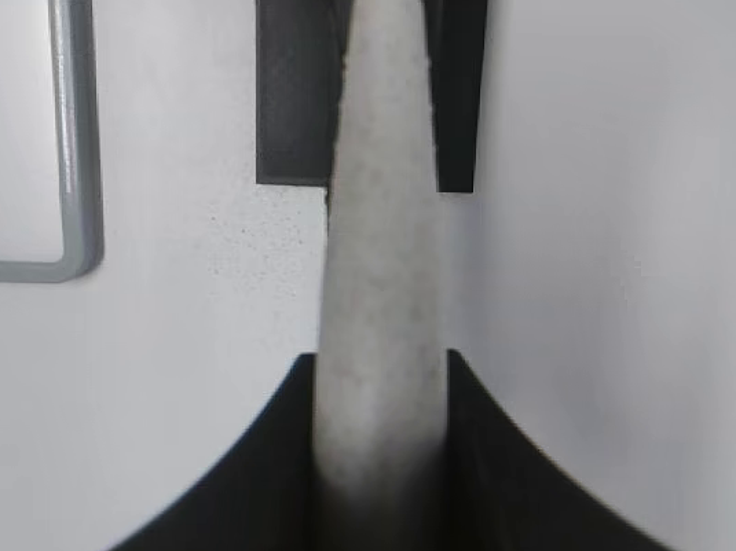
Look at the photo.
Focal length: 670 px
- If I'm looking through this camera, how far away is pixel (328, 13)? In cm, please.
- 22.2 cm
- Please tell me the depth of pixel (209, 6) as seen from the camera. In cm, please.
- 22.5 cm
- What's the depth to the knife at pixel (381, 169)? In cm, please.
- 9.5 cm
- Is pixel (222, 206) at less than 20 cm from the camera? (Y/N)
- N
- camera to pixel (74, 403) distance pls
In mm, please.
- 259 mm
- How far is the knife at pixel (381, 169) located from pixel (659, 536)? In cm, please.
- 25.1 cm
